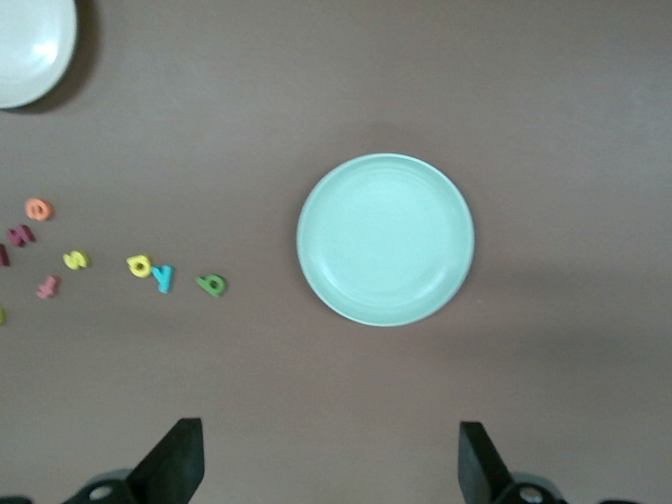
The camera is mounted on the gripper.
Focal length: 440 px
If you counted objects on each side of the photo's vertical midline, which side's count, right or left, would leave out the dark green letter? Right.
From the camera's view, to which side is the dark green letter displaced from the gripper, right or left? Left.
